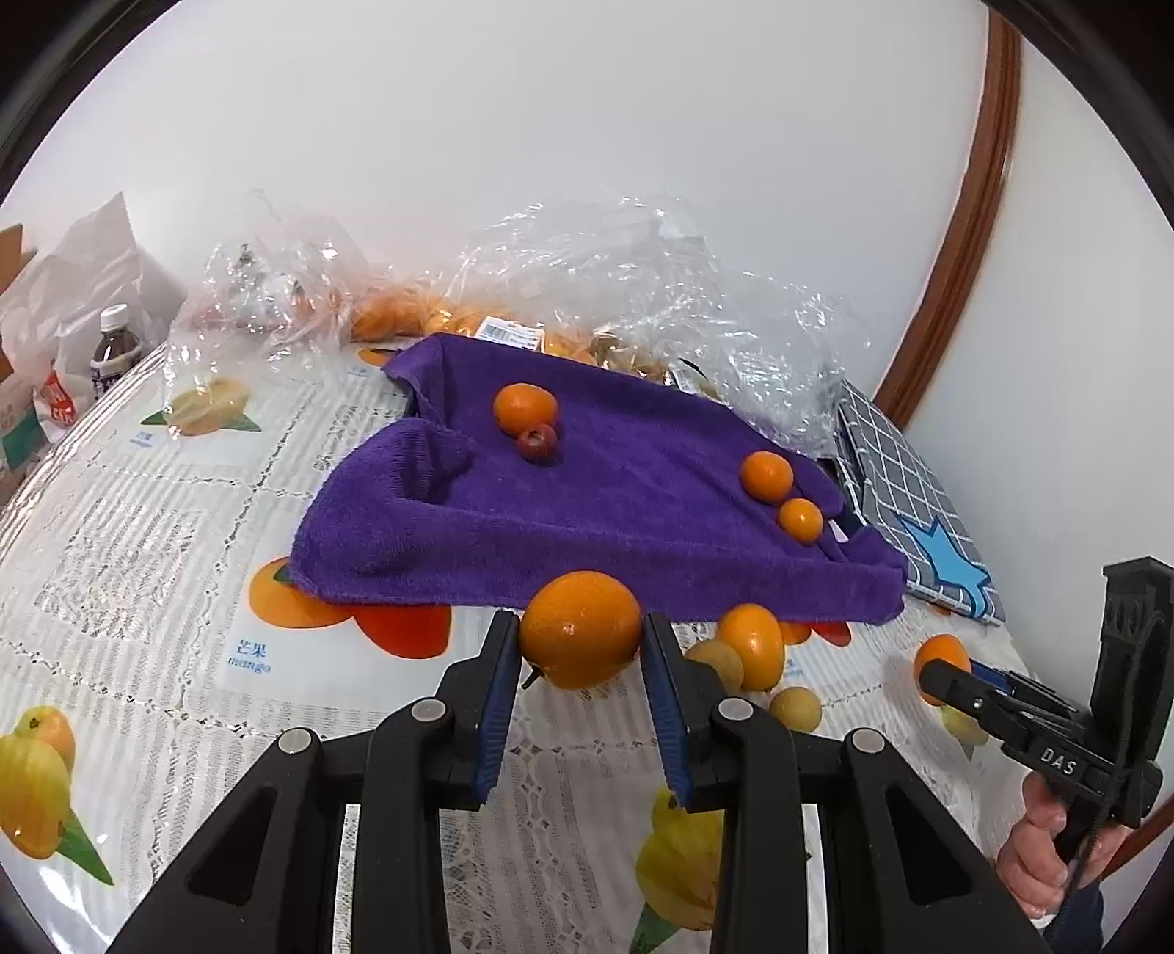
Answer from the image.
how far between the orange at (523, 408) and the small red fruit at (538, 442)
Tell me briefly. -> As the crow flies, the orange at (523, 408) to the small red fruit at (538, 442) is 29mm.
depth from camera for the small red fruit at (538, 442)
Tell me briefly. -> Seen from the camera, the small red fruit at (538, 442) lies at a depth of 262mm.
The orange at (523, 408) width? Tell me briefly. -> A grasp on the orange at (523, 408) requires a jaw opening of about 39mm.
